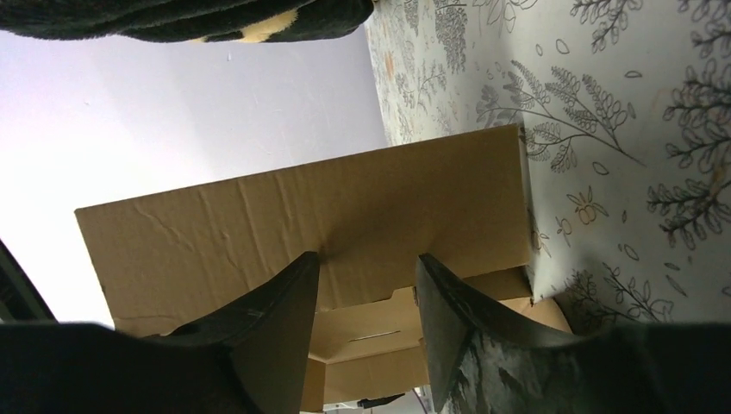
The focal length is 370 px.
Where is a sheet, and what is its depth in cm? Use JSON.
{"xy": [605, 71], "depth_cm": 9.1}
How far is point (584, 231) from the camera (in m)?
0.12
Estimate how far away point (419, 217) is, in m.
0.15
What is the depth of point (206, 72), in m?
0.74
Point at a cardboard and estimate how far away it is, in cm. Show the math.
Position in the image: (189, 245)
Endpoints: (99, 280), (522, 197)
Size in the image = √((522 - 99)² + (280 - 197)²) = 431 px
True size ≈ 17.2 cm
Distance from the camera = focal length · true size / size in the image = 370 · 17.2 / 431 = 14.8 cm
